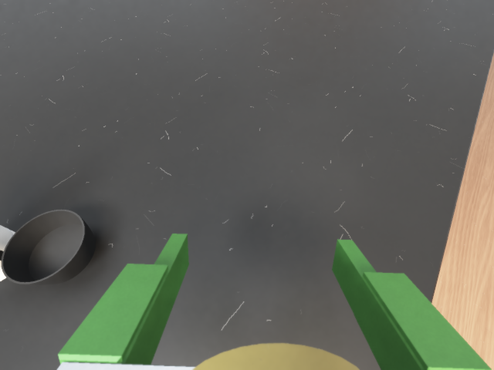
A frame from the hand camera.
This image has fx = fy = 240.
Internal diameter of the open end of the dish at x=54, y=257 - 6.0 cm
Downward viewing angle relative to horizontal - 56°
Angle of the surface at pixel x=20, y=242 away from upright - 9°
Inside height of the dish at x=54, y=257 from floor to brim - 2.0 cm
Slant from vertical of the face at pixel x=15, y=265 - 9°
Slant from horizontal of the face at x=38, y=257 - 0°
